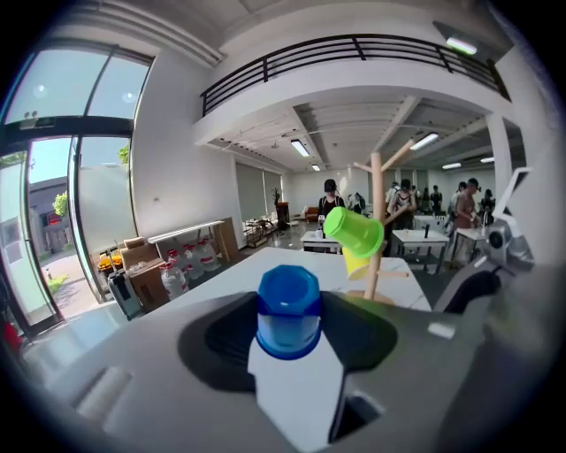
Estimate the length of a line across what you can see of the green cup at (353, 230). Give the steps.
Actual size ≈ 5.5 cm
Edges: (347, 248), (359, 214)
Size in pixels = sqrt((359 - 347)^2 + (248 - 214)^2) = 36 px
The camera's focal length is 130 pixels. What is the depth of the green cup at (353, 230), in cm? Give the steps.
Distance from the camera = focal length * actual size / size in pixels = 130 * 5.5 / 36 = 19.9 cm
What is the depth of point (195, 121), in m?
2.057
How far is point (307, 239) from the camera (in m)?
1.796
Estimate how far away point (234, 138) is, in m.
2.804
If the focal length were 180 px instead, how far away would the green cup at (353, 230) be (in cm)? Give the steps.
Distance from the camera = focal length * actual size / size in pixels = 180 * 5.5 / 36 = 27.5 cm
